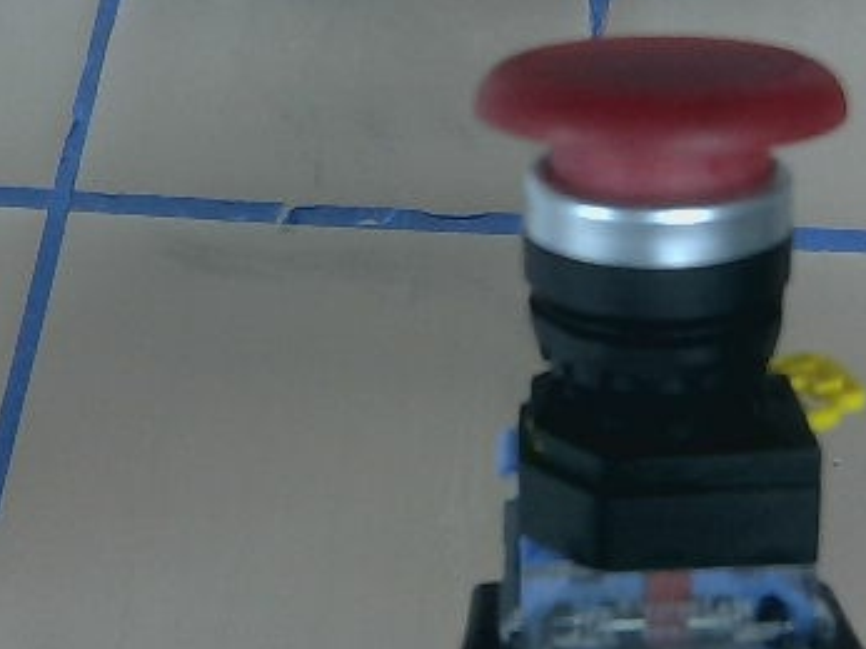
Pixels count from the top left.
Query: The red cap at 650,121: how long (inches)? Return JSON.
Result: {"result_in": 1.6}
Query: The red cap at 650,121 — depth (inches)? Return JSON.
Result: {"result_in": 4.7}
